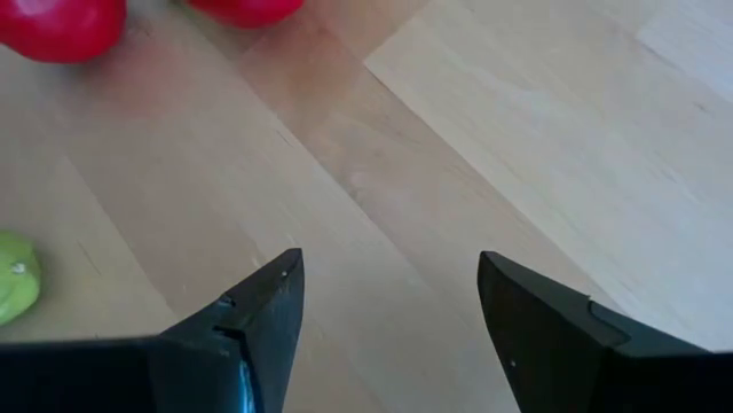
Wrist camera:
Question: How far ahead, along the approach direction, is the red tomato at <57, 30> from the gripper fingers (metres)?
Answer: roughly 0.087 m

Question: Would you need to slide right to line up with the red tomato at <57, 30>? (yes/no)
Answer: no

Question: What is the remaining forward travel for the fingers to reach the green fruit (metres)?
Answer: roughly 0.042 m

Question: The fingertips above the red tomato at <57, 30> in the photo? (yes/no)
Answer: no

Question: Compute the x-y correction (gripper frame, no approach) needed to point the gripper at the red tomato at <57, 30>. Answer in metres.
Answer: left by 0.148 m, then up by 0.071 m

